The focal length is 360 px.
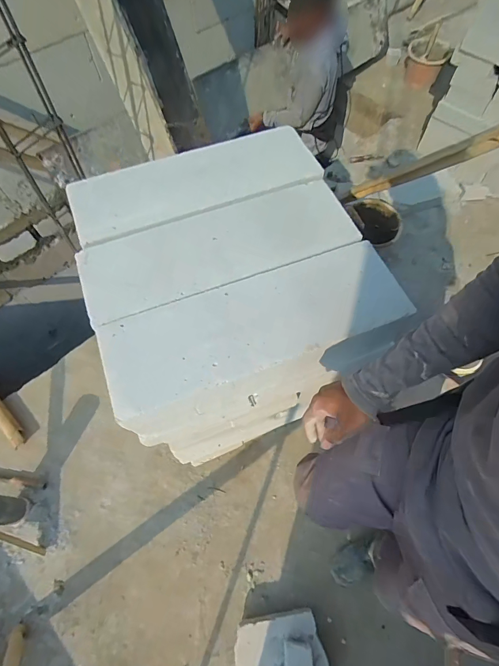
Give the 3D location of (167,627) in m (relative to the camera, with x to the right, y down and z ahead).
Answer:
(-0.253, 0.917, 1.104)

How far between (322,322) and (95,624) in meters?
1.202

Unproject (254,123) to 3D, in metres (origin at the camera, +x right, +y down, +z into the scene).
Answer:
(0.030, -1.097, 1.885)

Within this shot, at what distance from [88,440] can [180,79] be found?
1367 mm

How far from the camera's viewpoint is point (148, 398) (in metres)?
0.625

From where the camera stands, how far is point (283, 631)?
3.436 feet

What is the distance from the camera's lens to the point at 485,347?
44.5 centimetres

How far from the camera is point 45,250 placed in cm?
204.2

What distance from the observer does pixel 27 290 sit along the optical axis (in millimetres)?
2171

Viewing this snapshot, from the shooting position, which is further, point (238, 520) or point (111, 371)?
point (238, 520)

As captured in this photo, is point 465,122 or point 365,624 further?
point 465,122

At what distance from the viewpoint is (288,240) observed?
0.829 m

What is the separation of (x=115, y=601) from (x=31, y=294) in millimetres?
1776

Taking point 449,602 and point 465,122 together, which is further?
point 465,122

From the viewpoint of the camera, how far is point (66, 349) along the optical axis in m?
2.503

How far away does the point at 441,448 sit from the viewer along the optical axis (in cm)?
47.0

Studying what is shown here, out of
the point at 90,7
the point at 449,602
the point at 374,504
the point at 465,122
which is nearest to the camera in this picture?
the point at 449,602

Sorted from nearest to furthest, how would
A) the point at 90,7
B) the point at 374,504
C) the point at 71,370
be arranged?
1. the point at 374,504
2. the point at 90,7
3. the point at 71,370

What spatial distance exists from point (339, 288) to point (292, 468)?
83.5cm

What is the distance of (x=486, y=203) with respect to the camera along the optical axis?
191.0 cm

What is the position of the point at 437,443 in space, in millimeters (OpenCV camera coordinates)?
(253, 149, 478)

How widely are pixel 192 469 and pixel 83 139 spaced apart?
1.352 m

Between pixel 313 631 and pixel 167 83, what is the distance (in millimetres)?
1829
